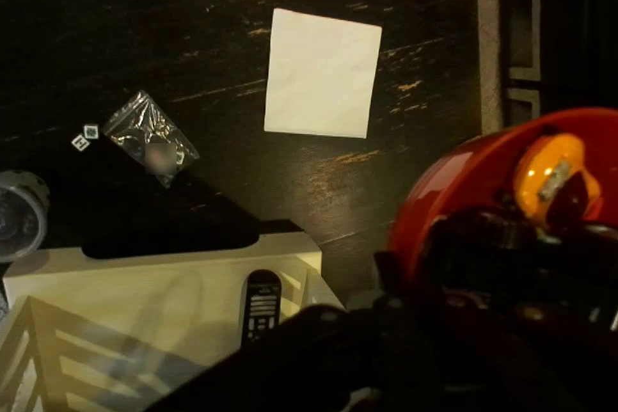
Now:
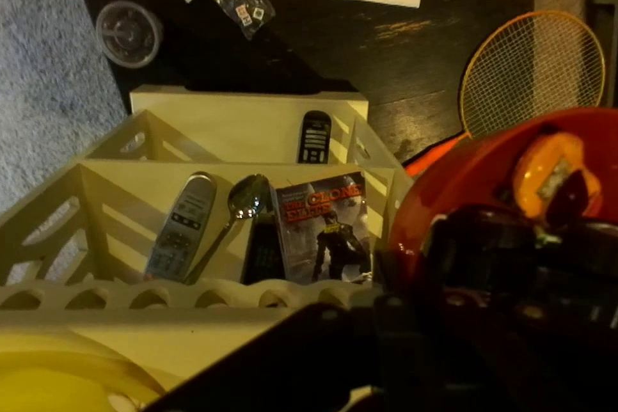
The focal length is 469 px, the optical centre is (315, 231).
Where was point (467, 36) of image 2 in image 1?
[418, 163]
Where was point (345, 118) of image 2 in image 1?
[295, 273]
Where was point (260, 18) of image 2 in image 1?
[179, 162]
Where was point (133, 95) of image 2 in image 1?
[8, 279]
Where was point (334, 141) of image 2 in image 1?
[284, 300]
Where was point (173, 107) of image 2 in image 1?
[69, 289]
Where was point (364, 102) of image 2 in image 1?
[317, 253]
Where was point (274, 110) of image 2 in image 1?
[209, 276]
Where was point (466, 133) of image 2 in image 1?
hidden
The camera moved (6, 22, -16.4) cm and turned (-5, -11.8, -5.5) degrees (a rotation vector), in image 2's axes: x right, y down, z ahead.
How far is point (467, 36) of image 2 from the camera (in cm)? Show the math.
In image 1: (418, 163)
Lens distortion: small
Corrected for the turn = (418, 163) rotated by (5, 11.8, 5.5) degrees = (537, 130)
Disparity in y = 130 - 36 = 94 px
Pixels from centre = 130 - 231 = -101 px
Depth = (focal length · move down - pixels from centre · move ahead) / disparity = (469 · 22 - (-101) · (-16.4)) / 94 = (10318 - 1656.4) / 94 = 8661.6 / 94 = 92.1 cm
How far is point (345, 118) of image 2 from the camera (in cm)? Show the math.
In image 1: (295, 273)
Lens distortion: small
Corrected for the turn = (295, 273) rotated by (5, 11.8, 5.5) degrees = (390, 235)
Disparity in y = 235 - 118 = 117 px
Pixels from centre = 235 - 231 = 4 px
Depth = (focal length · move down - pixels from centre · move ahead) / disparity = (469 · 22 - 4 · (-16.4)) / 117 = (10318 - (-65.6)) / 117 = 10383.6 / 117 = 88.7 cm
